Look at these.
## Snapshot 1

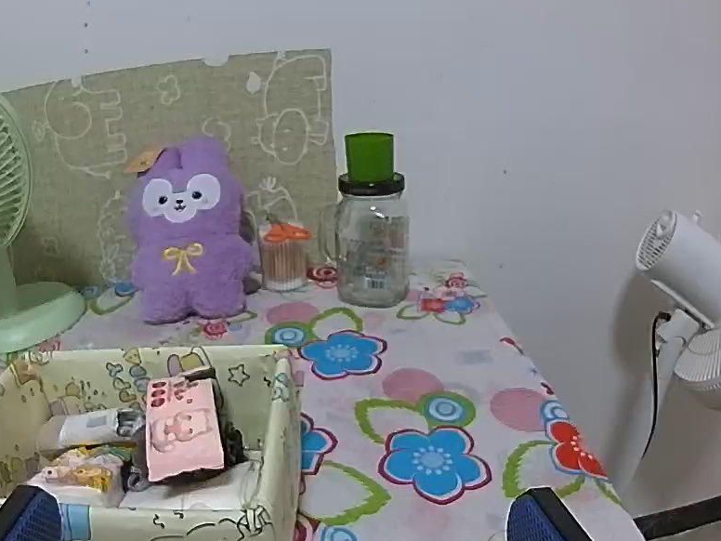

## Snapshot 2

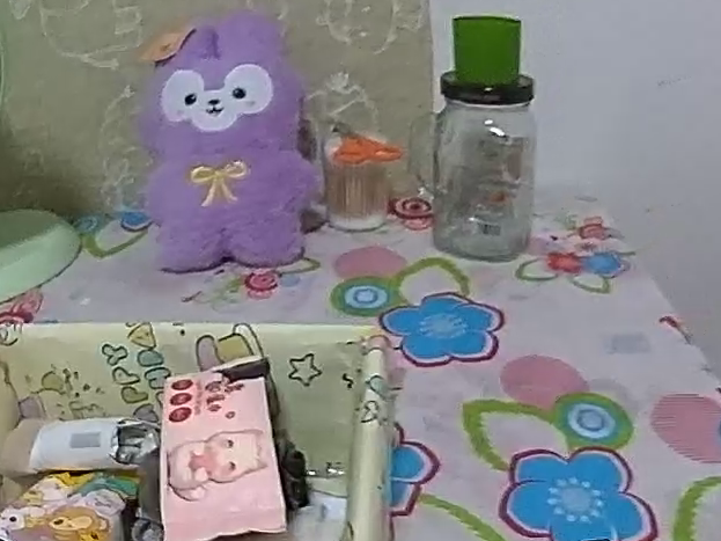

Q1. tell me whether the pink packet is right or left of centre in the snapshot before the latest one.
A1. left

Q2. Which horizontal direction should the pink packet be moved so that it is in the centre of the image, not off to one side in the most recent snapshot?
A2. right

